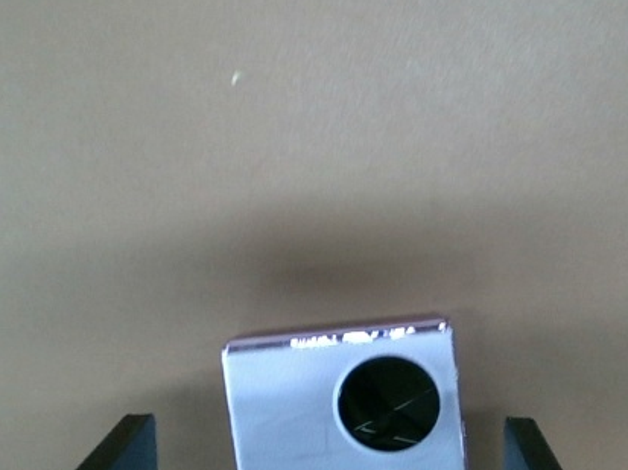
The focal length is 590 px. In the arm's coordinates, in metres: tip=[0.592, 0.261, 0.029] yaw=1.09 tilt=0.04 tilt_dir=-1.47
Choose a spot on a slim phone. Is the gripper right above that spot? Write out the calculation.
Slim phone: pixel (348, 435)
Where the gripper would land: (337, 398)
Offset right in the picture ≈ 0.003 m
Offset up in the picture ≈ -0.013 m
Picture right, in the arm's axes = (cos(yaw), sin(yaw)) = (cos(1.09), sin(1.09)) = (0.462, 0.887)
Picture up, in the arm's axes = (-sin(yaw), cos(yaw)) = (-0.887, 0.462)
Move = offset right * picture right + offset up * picture up = 0.003 * (0.462, 0.887) + (-0.013) * (-0.887, 0.462) = (0.013, -0.003) m
New position = tip + move = (0.592, 0.261) + (0.013, -0.003) = (0.605, 0.258) m
Distance to move = sqrt(0.013^2 + (-0.003)^2) = 0.013 m
Lined up (within 0.02 m)? 0.013 < 0.02, so yes
